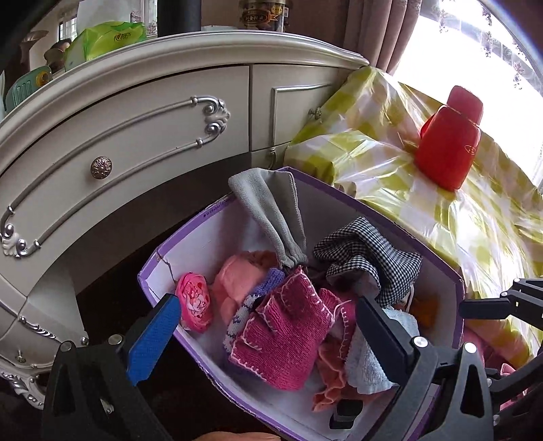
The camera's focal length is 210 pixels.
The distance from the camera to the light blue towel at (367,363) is 15.3 cm.
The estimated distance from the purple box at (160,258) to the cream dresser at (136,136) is 15.3 cm.
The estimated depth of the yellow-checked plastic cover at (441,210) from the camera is 26.5 cm.
